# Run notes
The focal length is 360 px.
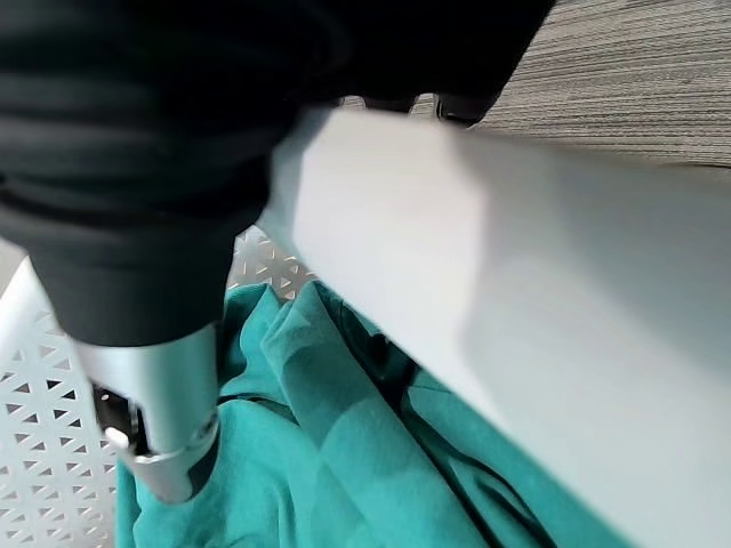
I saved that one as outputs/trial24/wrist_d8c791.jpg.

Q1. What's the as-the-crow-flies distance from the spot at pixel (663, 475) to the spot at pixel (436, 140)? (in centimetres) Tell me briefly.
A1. Straight line: 5.0 centimeters.

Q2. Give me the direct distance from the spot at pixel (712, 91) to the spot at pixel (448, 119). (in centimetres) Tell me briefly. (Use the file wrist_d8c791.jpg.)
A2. Approximately 67.6 centimeters.

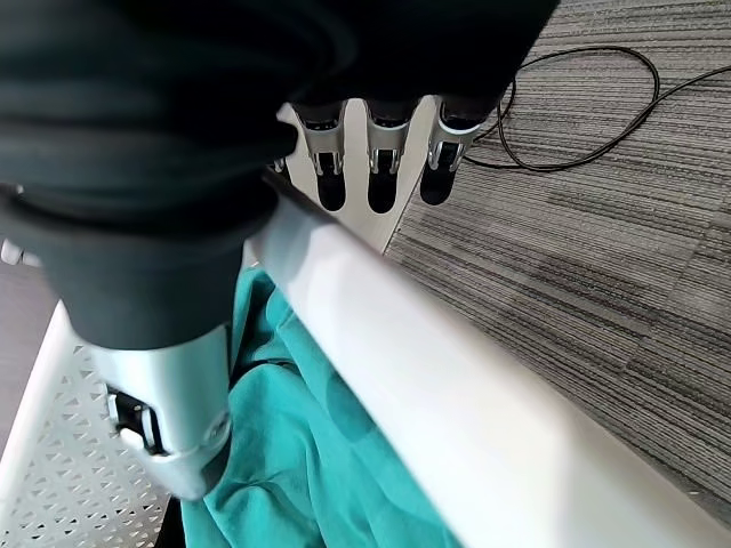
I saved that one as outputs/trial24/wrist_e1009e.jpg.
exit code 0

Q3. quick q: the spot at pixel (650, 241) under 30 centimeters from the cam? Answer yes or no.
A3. no

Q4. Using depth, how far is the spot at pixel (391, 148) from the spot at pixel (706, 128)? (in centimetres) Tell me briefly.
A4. Close to 57.6 centimeters.

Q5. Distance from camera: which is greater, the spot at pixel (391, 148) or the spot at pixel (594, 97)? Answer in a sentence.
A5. The spot at pixel (594, 97) is the more distant one.

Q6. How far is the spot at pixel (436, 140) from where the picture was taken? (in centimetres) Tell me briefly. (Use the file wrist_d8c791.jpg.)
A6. Approximately 5.4 centimeters.

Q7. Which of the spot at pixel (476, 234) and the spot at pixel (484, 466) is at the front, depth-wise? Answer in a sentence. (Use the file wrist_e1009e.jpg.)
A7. Pretty sure it's the spot at pixel (484, 466).

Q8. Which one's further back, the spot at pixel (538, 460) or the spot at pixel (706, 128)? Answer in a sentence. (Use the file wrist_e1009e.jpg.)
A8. The spot at pixel (706, 128) sits farther back.

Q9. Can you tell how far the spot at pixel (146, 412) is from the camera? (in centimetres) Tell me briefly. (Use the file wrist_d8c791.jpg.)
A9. About 7.8 centimeters.

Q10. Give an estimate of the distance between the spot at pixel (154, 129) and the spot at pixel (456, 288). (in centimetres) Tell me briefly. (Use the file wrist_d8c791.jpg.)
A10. Just about 4.4 centimeters.

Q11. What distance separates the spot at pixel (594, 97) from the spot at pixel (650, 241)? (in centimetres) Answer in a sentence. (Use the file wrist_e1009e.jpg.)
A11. They're about 25.9 centimeters apart.

